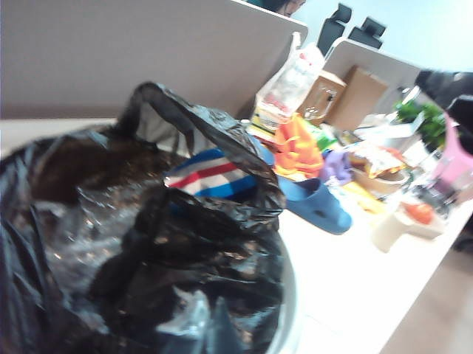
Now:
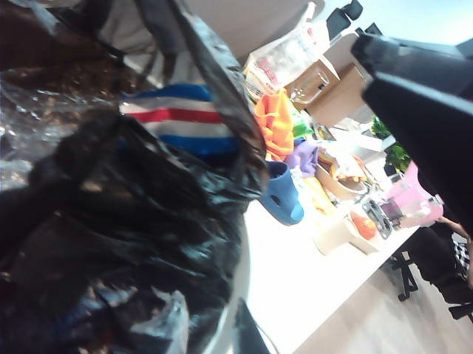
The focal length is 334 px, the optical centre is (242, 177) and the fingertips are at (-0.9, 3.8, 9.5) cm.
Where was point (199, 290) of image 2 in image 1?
[254, 293]
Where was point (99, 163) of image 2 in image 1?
[161, 223]
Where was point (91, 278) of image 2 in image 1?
[176, 299]
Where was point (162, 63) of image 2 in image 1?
[184, 139]
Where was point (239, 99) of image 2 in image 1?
[244, 148]
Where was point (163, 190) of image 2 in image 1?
[207, 228]
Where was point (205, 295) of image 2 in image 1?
[260, 296]
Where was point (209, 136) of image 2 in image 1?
[231, 181]
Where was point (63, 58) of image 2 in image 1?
[116, 160]
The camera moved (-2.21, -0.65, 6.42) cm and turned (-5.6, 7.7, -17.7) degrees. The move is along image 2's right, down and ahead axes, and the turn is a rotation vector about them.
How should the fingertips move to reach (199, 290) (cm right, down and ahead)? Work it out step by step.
Same point in image 1: (254, 293)
Lens distortion: small
Corrected for the turn = (254, 293) rotated by (5.6, -7.7, 17.7) degrees = (180, 250)
Parallax in y = 250 − 290 = -40 px
Pixels from centre = 250 − 177 = 73 px
Depth = (focal length × move down − pixels from centre × move ahead) / parallax = (334 × (-0.65) − 73 × 6.42) / (-40) = (-217.1 − 468.66) / (-40) = -685.76 / (-40) = 17.1 cm
Right of the camera = (x − centre x) × depth / focal length = (199 − 242) × 17.1 / 334 = -2.2 cm
Down from the camera = (y − centre y) × depth / focal length = (290 − 177) × 17.1 / 334 = 5.8 cm
Offset = (right, down, depth) − fingertips = (-2.2, 5.8, 17.1) − (-0.9, 3.8, 9.5) = (-1.3, 2.0, 7.6) cm
Between the fingers? no
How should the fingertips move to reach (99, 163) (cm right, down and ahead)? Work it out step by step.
Same point in image 1: (161, 223)
Lens distortion: small
Corrected for the turn = (161, 223) rotated by (5.6, -7.7, 17.7) degrees = (107, 157)
Parallax in x = 107 − 99 = 8 px, too small to triangulate
Depth ≈ 13.0 cm
Right of the camera = (x − centre x) × depth / focal length = (99 − 242) × 13.0 / 334 = -5.6 cm
Down from the camera = (y − centre y) × depth / focal length = (163 − 177) × 13.0 / 334 = -0.5 cm
Offset = (right, down, depth) − fingertips = (-5.6, -0.5, 13.0) − (-0.9, 3.8, 9.5) = (-4.7, -4.3, 3.5) cm
Between the fingers? no
